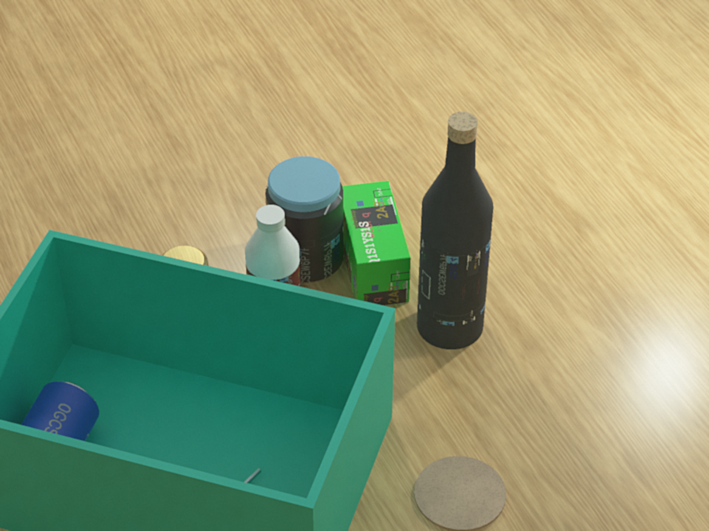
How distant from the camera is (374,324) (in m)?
1.65

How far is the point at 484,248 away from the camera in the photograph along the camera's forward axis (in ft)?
5.70

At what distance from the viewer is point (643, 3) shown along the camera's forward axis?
229.6 cm

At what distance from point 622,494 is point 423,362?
0.889 feet

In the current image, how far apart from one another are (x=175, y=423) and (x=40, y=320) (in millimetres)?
181

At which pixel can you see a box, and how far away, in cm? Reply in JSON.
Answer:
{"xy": [375, 245], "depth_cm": 184.4}

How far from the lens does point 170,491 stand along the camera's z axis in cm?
151.6

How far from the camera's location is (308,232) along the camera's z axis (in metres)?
1.84

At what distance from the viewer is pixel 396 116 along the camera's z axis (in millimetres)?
2119

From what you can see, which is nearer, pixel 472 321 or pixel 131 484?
pixel 131 484

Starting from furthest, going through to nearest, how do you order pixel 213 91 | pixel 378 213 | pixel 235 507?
pixel 213 91, pixel 378 213, pixel 235 507

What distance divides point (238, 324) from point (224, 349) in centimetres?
4.9

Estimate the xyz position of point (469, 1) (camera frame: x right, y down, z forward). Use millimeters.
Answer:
(162, -372, 2299)

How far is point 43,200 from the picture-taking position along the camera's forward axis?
200.4cm

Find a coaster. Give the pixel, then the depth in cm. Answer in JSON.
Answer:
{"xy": [460, 493], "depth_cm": 168.3}

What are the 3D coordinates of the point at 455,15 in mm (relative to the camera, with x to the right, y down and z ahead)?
(140, -348, 2274)

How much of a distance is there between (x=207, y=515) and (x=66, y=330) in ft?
1.21

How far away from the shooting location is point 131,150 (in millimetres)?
2070

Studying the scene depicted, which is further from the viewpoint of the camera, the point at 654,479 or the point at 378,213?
the point at 378,213
